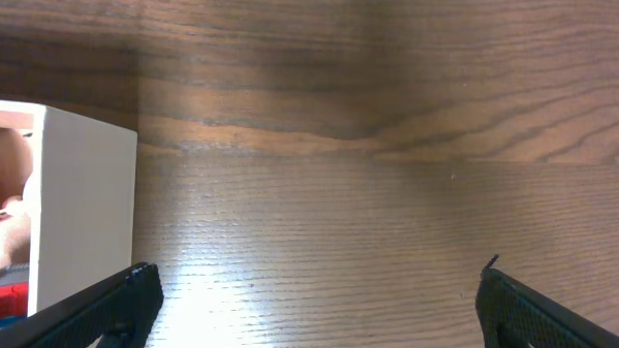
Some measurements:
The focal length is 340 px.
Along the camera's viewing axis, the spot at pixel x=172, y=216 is 0.229 metres out.
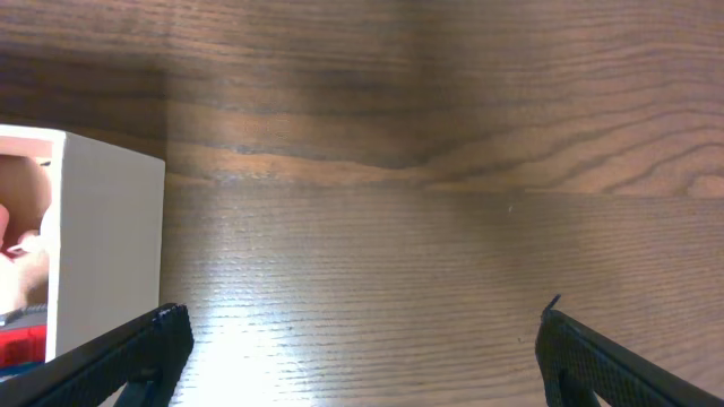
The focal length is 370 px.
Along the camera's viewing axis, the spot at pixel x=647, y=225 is 0.286 metres out.
